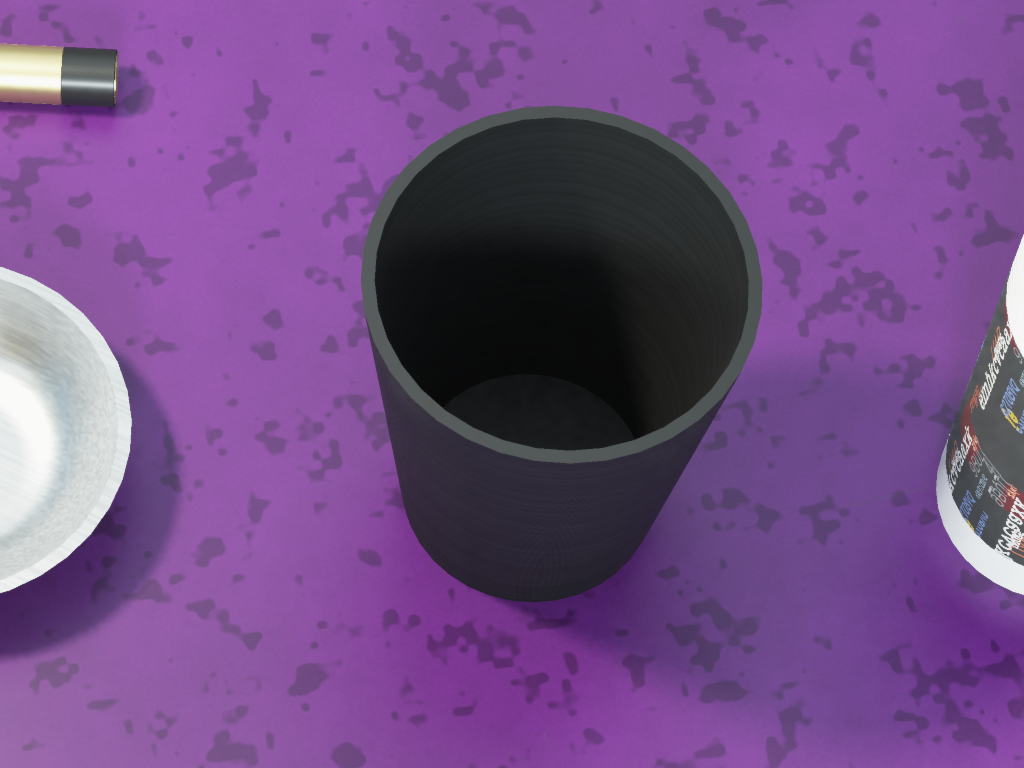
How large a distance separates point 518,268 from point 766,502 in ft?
0.285

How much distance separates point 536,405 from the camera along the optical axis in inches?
39.23

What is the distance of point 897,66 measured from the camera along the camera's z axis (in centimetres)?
104.9

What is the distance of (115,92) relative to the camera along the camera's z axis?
3.350 feet

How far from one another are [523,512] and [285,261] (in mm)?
130

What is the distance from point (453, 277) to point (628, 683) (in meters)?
0.104

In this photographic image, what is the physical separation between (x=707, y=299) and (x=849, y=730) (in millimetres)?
113

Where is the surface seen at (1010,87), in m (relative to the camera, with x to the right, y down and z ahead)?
(0.126, -0.075, 1.049)

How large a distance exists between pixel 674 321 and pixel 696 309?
0.046 feet

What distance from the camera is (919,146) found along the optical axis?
104.0cm

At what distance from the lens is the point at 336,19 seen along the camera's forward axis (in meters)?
1.045

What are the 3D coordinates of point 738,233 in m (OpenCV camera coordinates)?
(0.049, -0.033, 0.905)

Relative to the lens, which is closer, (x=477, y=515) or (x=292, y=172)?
(x=477, y=515)

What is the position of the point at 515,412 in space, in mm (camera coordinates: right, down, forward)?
(1, 7, 995)

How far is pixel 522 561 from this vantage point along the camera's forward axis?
0.947 meters

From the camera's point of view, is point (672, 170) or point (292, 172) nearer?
point (672, 170)

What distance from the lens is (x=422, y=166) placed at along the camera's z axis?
907mm

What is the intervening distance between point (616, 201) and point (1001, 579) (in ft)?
0.447

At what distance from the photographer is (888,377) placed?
1010 mm

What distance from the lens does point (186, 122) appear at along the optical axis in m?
1.029
